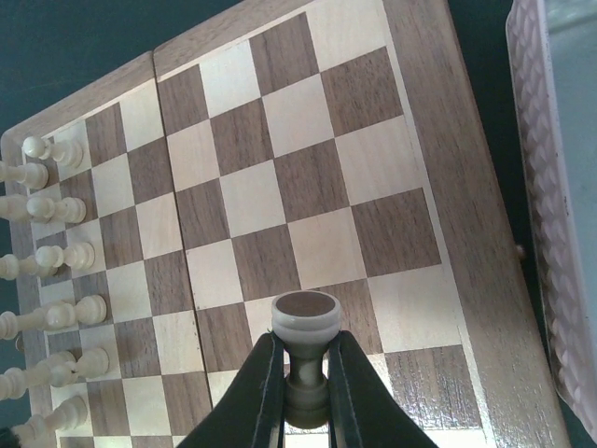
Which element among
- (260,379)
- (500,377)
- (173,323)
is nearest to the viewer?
(260,379)

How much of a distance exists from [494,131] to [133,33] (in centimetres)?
22.8

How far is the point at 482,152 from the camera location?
135 mm

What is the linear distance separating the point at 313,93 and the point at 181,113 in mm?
73

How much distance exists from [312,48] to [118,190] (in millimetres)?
130

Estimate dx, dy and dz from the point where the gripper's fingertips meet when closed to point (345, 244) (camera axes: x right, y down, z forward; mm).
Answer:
(19, -25, 58)

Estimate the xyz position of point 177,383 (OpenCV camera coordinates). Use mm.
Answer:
(-60, 80, 185)

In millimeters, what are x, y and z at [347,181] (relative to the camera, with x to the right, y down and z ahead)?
(22, -18, 154)

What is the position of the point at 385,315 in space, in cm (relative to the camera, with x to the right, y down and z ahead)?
(3.7, 3.6, 14.7)

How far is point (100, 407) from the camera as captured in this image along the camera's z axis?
206 mm

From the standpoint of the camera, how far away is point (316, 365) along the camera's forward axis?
0.281ft

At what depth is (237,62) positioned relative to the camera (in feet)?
0.581

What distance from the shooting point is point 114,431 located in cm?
20.2

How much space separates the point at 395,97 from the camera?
5.82 inches

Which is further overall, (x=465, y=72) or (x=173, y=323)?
(x=173, y=323)

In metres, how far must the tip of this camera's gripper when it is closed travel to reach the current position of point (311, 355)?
0.013

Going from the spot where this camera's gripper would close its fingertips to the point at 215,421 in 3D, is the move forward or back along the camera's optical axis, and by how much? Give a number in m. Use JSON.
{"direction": "back", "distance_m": 0.041}

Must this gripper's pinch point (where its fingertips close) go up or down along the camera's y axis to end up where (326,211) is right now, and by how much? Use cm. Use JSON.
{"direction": "up", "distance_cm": 3.9}

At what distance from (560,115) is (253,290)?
0.475 feet

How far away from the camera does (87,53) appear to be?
0.257 meters

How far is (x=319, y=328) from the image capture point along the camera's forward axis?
81 millimetres

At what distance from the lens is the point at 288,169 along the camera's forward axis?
16.5 cm

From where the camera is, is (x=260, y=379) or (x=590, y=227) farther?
(x=590, y=227)

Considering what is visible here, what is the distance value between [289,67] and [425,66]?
2.34 inches

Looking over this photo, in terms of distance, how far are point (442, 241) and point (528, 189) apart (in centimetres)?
3.9

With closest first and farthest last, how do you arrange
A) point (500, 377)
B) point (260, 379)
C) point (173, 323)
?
point (260, 379), point (500, 377), point (173, 323)

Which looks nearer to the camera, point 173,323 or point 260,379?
point 260,379
